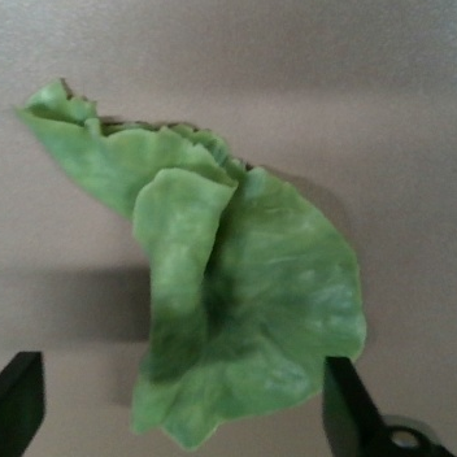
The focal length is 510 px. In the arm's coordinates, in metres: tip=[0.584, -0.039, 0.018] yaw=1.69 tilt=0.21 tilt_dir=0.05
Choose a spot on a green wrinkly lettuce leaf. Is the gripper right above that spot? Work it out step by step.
Green wrinkly lettuce leaf: at (256, 297)
Spot straight below the gripper: (186, 362)
Gap right in the image ≈ 0.025 m
Gap up in the image ≈ 0.022 m
Image right, in the arm's axes = (cos(yaw), sin(yaw)) = (cos(1.69), sin(1.69)) = (-0.119, 0.993)
Image up, in the arm's axes = (-sin(yaw), cos(yaw)) = (-0.993, -0.119)
Move = gap right × image right + gap up × image up = 0.025 × (-0.119, 0.993) + 0.022 × (-0.993, -0.119) = (-0.025, 0.022) m
Target = tip + move = (0.584, -0.039) + (-0.025, 0.022) = (0.559, -0.017) m
Distance to move = √((-0.025)² + 0.022²) = 0.033 m
Lined up (within 0.02 m)? 0.033 ≥ 0.02, so no
